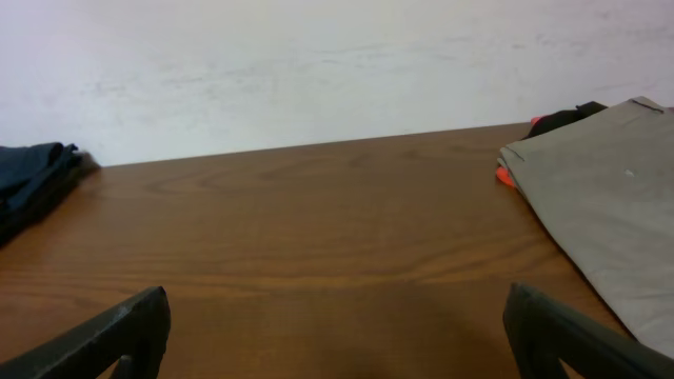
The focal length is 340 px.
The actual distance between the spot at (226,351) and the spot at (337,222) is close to 186 millimetres.
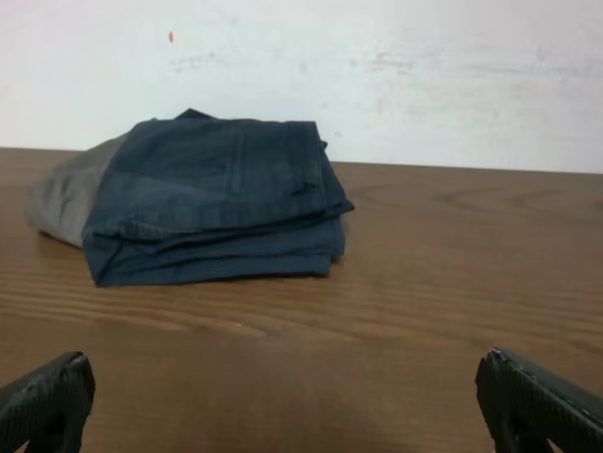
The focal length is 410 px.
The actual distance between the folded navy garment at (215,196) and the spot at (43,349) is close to 192 millimetres.
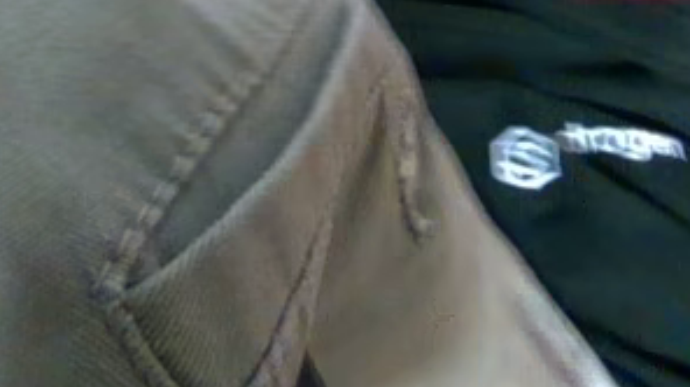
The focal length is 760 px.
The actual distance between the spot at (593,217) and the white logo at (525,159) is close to 35 millimetres.
